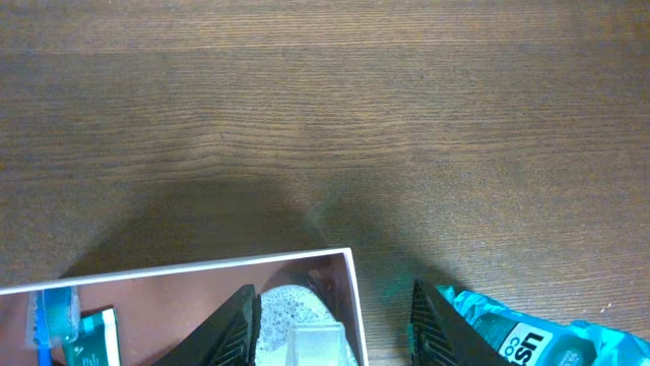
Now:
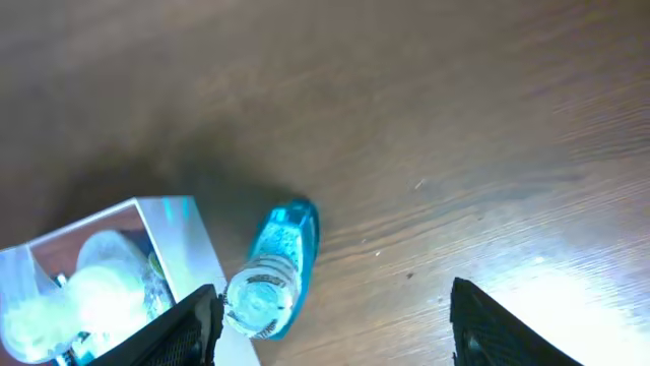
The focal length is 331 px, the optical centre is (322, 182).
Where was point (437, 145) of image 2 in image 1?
[631, 269]
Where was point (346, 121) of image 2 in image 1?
[532, 210]
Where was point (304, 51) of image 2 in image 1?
[494, 117]
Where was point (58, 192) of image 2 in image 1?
[139, 193]
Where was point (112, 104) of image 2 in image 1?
[251, 103]
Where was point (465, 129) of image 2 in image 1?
out of view
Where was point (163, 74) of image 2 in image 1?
[325, 90]
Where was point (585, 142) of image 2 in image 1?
out of view
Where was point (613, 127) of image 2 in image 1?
out of view
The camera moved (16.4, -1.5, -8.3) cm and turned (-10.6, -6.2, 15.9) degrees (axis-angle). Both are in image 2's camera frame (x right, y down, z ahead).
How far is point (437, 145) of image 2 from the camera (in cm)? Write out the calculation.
Same point in image 1: (631, 269)
Lens distortion: small
With the camera's turn undone = (631, 269) rotated by (10.6, 6.2, -15.9) degrees = (708, 111)
Disparity in x = 708 - 437 = 271 px
Pixels from centre = 708 - 322 = 386 px
Depth = (focal length * move right - pixels from centre * move ahead) / disparity = (331 * 16.4 - 386 * (-8.3)) / 271 = (5428.4 - (-3203.8)) / 271 = 8632.2 / 271 = 31.9 cm
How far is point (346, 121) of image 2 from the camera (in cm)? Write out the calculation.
Same point in image 1: (532, 210)
Lens distortion: small
With the camera's turn undone = (532, 210) rotated by (10.6, 6.2, -15.9) degrees = (581, 79)
Disparity in x = 581 - 346 = 235 px
Pixels from centre = 581 - 322 = 259 px
Depth = (focal length * move right - pixels from centre * move ahead) / disparity = (331 * 16.4 - 259 * (-8.3)) / 235 = (5428.4 - (-2149.7)) / 235 = 7578.1 / 235 = 32.2 cm
